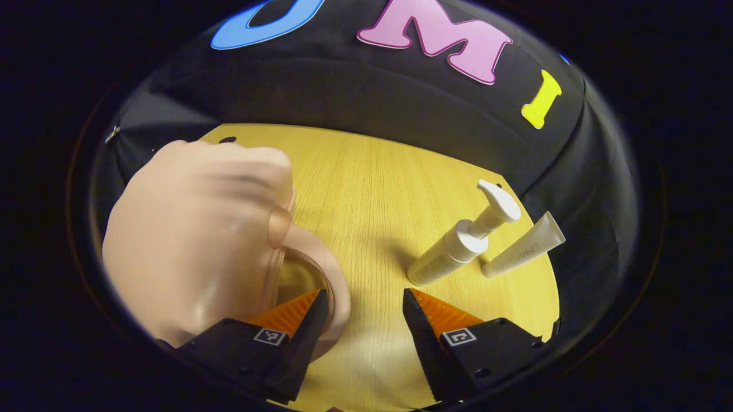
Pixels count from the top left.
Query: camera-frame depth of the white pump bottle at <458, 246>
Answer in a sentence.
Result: I'd estimate 16.9 cm.
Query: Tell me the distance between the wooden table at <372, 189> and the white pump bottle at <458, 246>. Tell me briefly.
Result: About 23.3 cm apart.
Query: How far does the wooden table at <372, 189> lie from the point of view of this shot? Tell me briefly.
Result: Roughly 36.8 cm.
